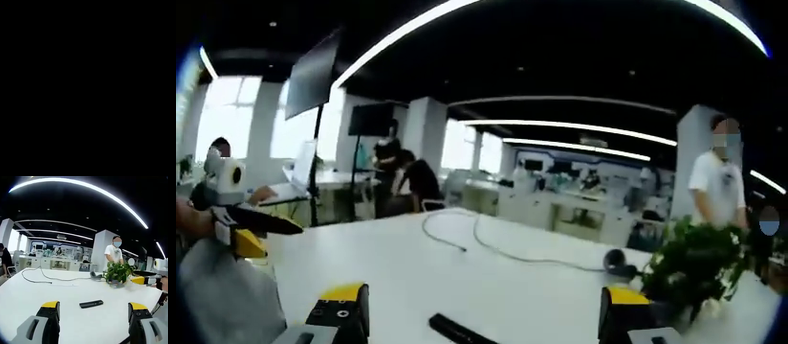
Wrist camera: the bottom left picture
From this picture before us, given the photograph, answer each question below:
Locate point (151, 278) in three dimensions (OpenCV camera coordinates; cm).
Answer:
(23.2, 5.7, 17.1)

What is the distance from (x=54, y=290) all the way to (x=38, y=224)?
440.9 centimetres

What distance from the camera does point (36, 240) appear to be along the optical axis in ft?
15.76

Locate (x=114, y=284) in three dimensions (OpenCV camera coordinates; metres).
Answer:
(0.310, 0.250, 0.687)

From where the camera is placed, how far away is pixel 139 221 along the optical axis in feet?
4.85

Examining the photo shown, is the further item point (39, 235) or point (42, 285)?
point (39, 235)

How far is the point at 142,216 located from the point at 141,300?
7.538 feet

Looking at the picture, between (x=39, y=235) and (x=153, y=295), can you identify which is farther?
(x=39, y=235)

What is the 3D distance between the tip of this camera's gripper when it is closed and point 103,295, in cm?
45.7

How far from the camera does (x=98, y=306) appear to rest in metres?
0.36

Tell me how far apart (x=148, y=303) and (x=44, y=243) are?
241.11 inches

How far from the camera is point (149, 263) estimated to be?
440.0 centimetres

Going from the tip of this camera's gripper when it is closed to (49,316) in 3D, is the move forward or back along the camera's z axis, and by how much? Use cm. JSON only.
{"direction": "back", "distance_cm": 5.9}

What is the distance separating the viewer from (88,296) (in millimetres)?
476

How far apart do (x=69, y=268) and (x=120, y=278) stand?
238.7 cm

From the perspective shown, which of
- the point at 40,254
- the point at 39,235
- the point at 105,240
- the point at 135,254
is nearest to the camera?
the point at 40,254

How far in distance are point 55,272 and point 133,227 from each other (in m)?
3.06

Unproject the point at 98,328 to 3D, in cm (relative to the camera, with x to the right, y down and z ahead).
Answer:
(4.5, 27.3, 19.9)

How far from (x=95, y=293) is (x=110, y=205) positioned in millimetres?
2269

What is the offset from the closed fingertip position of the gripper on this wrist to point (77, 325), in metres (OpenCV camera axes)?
(-0.055, 0.197, 0.090)

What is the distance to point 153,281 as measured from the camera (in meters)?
0.17

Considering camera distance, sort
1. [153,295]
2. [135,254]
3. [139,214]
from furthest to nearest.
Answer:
[135,254], [139,214], [153,295]

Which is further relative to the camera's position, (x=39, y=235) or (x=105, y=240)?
(x=39, y=235)

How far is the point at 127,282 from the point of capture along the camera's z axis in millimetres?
643

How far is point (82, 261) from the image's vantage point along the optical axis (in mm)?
3169

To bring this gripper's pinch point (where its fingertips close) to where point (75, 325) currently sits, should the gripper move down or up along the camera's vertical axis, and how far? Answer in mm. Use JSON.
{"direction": "down", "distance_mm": 196}

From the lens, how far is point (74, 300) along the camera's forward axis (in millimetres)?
402
